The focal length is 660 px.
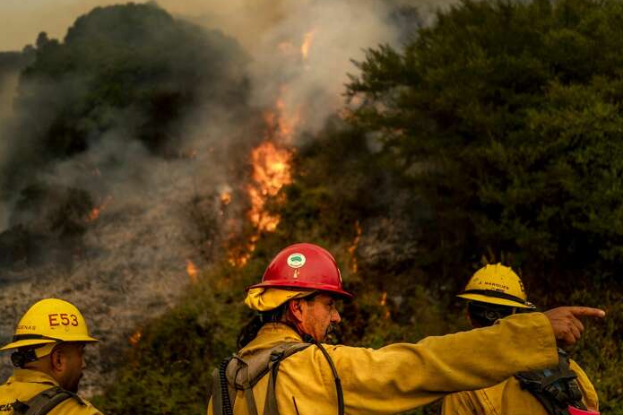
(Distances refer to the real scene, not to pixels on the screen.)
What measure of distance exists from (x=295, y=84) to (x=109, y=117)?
5.63 m

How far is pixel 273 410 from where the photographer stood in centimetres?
230

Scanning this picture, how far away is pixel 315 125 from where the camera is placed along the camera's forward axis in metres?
16.6

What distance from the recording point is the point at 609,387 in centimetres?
707

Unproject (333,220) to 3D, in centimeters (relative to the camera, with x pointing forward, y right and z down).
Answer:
(1302, 42, 27)

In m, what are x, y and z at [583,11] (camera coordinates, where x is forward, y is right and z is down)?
(11.42, 4.59, -3.32)

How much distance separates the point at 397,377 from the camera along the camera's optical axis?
2162 millimetres

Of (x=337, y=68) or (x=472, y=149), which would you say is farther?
(x=337, y=68)

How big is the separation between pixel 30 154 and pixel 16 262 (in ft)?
28.3

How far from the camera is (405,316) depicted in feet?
34.1

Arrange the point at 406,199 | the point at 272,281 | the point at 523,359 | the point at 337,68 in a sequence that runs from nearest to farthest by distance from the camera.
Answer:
the point at 523,359 → the point at 272,281 → the point at 406,199 → the point at 337,68

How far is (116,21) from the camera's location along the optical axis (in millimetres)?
26710

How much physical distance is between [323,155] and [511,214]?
231 inches

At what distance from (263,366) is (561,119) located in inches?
316

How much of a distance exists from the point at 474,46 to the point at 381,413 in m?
9.81

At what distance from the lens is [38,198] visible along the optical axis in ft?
55.0

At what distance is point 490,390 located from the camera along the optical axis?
10.6 feet

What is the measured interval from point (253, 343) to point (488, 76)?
913 cm

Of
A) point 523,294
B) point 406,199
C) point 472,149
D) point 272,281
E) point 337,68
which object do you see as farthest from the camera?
point 337,68

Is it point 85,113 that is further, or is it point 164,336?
point 85,113

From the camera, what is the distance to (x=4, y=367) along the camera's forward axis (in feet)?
33.1

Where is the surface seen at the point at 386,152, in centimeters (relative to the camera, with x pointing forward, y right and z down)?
(1212, 137, -100)

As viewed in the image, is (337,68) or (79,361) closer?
(79,361)
